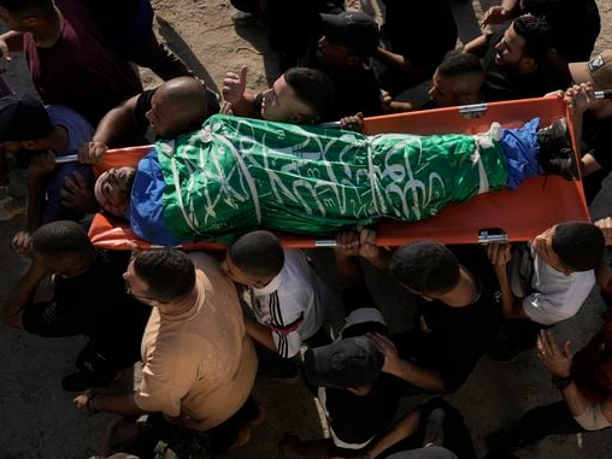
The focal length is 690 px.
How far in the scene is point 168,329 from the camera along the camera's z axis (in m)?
3.01

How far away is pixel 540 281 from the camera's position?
3311 millimetres

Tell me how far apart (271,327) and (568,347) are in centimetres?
140

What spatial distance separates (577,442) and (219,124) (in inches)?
106

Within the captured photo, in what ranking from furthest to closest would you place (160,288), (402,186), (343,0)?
(343,0), (402,186), (160,288)

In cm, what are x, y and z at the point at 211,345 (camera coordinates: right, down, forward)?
(-41, 50, 303)

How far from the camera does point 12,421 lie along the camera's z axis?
4.18 m

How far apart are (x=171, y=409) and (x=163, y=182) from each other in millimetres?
1148

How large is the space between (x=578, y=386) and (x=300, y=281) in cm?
145

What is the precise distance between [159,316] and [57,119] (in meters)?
1.45

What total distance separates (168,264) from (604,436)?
2.69 meters

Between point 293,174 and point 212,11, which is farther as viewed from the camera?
point 212,11

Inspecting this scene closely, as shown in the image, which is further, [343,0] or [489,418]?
[343,0]

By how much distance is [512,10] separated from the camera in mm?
4449

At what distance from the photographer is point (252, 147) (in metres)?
3.55

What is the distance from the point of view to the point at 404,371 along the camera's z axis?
315 centimetres

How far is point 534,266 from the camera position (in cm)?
340

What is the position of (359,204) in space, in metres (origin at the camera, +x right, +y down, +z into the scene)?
(0.27, -0.13, 3.45)

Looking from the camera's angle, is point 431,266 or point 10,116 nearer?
point 431,266

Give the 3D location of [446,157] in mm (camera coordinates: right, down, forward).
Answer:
(712, -367, 3448)

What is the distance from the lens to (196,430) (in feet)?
10.9

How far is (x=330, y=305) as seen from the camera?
14.0 feet

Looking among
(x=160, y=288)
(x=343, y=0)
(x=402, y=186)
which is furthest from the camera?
(x=343, y=0)
